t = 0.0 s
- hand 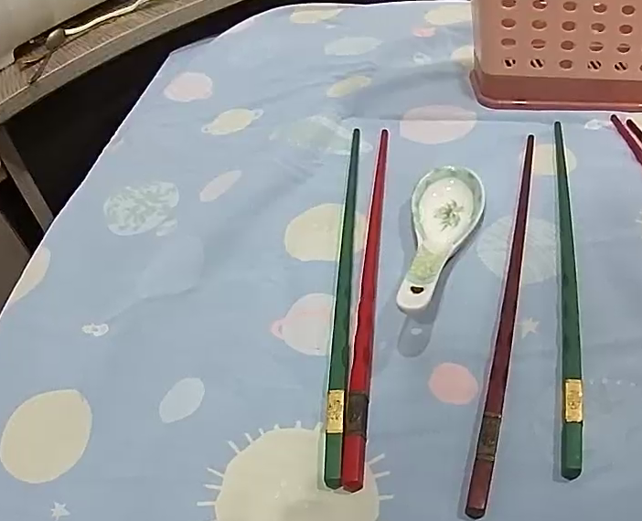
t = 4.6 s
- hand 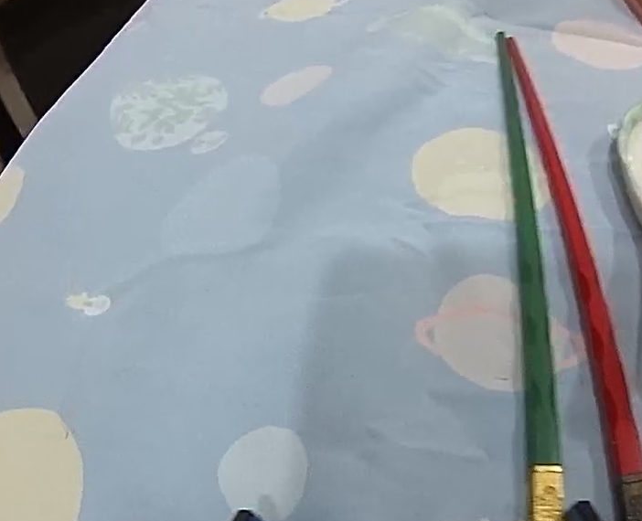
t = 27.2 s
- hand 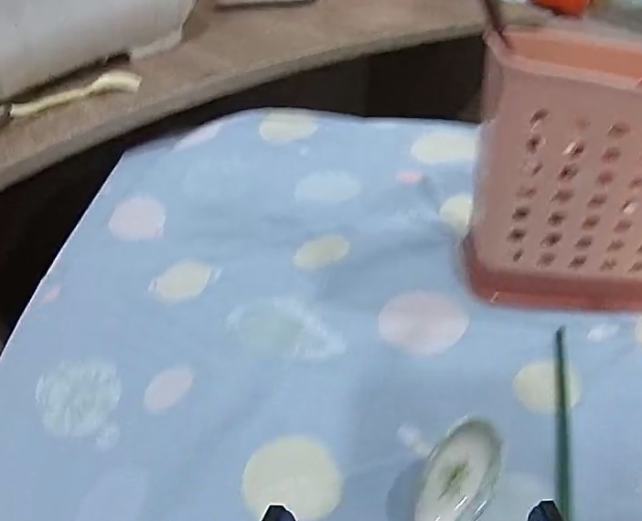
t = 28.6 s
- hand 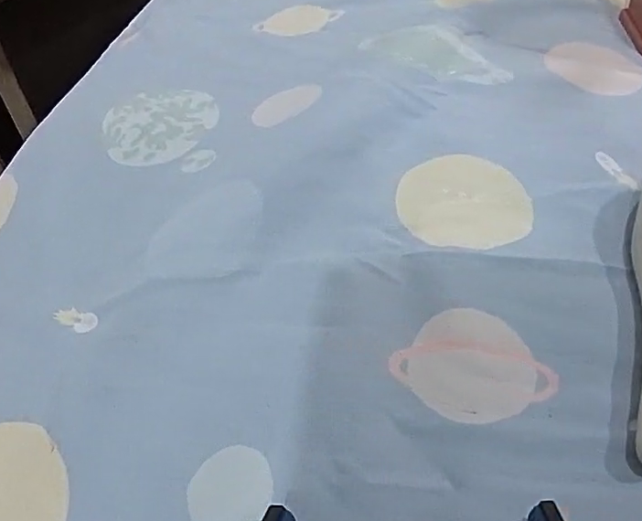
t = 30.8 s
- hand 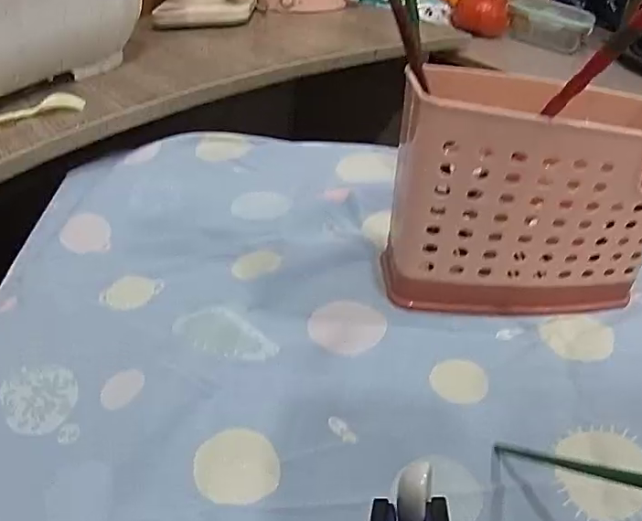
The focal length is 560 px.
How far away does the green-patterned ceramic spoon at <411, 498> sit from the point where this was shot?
12.2 centimetres
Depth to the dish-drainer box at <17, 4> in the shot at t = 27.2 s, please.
43.0 centimetres
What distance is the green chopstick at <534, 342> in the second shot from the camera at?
13.7 centimetres
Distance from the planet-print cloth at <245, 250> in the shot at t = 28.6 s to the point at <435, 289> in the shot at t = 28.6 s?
6.1 centimetres
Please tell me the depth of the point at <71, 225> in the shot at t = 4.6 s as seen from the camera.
19.3 centimetres
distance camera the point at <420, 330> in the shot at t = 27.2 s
30.6 centimetres
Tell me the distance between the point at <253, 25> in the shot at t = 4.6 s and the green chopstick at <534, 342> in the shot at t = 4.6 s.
21.6 centimetres
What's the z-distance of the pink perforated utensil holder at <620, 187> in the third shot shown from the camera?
25.7 centimetres
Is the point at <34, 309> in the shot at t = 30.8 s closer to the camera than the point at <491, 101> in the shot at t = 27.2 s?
no
